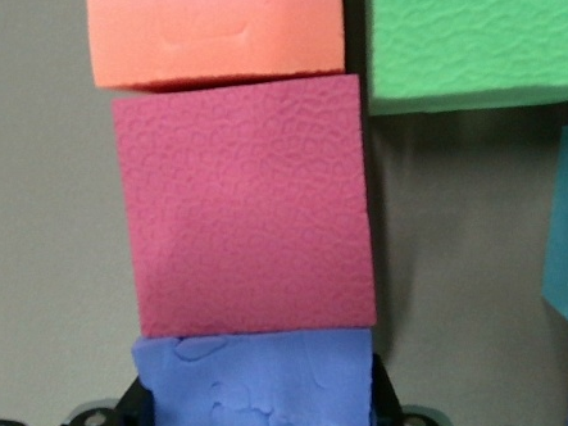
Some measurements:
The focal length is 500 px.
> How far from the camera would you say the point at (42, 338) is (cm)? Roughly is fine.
It's about 20 cm away.
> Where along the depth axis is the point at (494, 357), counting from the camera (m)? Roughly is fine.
The depth is 0.18 m.
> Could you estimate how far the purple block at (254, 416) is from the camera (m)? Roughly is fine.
Depth: 0.12 m.
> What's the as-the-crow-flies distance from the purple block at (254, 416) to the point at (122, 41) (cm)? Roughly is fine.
It's about 10 cm.
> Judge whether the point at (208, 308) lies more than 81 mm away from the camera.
yes
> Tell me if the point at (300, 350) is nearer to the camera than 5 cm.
no
